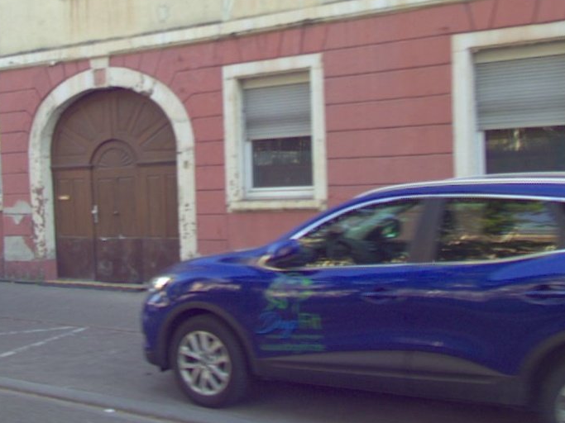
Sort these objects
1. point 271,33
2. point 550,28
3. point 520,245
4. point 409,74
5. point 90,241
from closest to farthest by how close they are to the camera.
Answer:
1. point 520,245
2. point 550,28
3. point 409,74
4. point 271,33
5. point 90,241

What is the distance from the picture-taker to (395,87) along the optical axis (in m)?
10.1

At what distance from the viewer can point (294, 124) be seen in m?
10.9

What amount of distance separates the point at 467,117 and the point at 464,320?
494 centimetres

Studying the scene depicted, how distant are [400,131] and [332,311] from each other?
484cm

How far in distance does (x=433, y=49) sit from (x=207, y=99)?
9.99 feet

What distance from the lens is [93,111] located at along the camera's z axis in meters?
12.3

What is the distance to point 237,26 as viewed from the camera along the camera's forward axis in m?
10.9

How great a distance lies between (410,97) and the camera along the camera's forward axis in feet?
32.8

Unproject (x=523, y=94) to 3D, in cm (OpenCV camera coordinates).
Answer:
(256, -124, 964)

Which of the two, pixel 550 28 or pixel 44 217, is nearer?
pixel 550 28

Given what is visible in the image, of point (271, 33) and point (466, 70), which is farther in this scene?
point (271, 33)

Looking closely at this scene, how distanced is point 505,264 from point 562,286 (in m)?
0.35

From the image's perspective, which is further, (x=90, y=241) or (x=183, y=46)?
(x=90, y=241)

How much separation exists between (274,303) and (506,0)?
207 inches

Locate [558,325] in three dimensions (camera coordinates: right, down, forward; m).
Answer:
(1.47, 0.60, 4.88)

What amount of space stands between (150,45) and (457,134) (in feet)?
14.3

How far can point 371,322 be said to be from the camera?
213 inches

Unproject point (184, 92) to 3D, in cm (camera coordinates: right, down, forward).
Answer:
(-138, -160, 1135)

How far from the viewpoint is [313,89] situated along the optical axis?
10.5 m

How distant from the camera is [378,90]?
10.1m

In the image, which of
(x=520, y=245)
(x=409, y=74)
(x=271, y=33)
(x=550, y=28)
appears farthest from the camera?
(x=271, y=33)

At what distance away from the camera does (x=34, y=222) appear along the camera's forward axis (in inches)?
503
